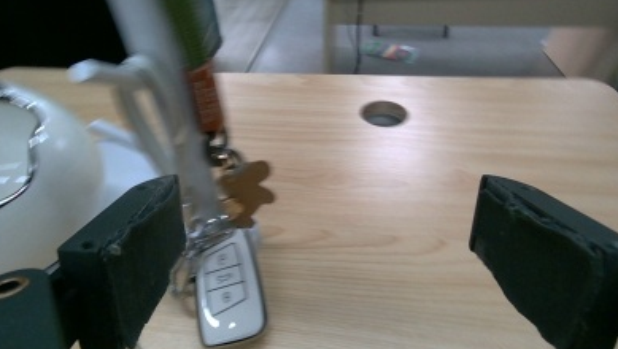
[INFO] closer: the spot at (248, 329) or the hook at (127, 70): The hook at (127, 70).
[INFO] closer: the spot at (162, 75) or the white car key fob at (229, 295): The spot at (162, 75).
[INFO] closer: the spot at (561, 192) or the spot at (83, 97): The spot at (561, 192).
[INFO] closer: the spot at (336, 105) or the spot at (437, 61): The spot at (336, 105).
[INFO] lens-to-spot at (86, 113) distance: 0.390 metres.
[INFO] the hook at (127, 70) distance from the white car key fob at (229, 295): 0.132 metres.
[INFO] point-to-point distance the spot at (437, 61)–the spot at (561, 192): 1.748 metres.
